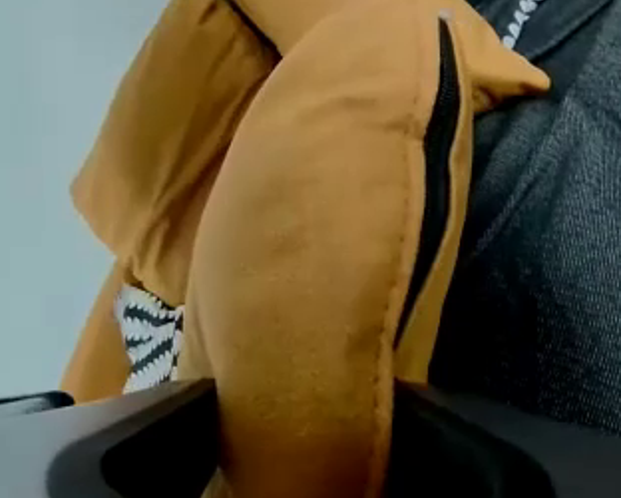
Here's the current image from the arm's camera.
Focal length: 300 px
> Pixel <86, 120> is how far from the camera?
48 cm
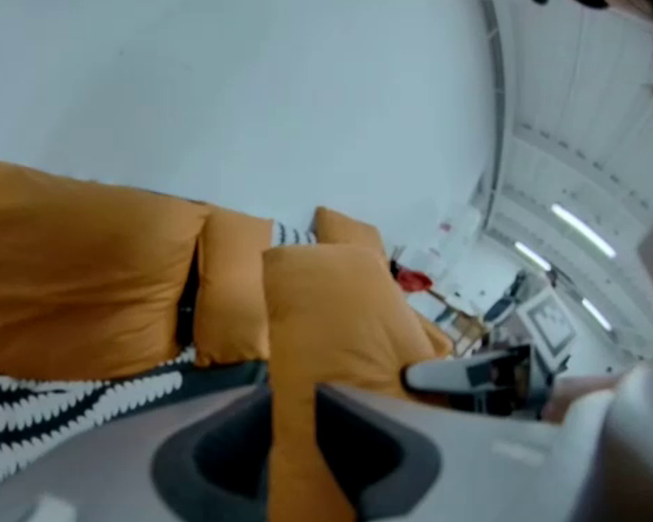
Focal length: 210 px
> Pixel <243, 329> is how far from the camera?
39 cm
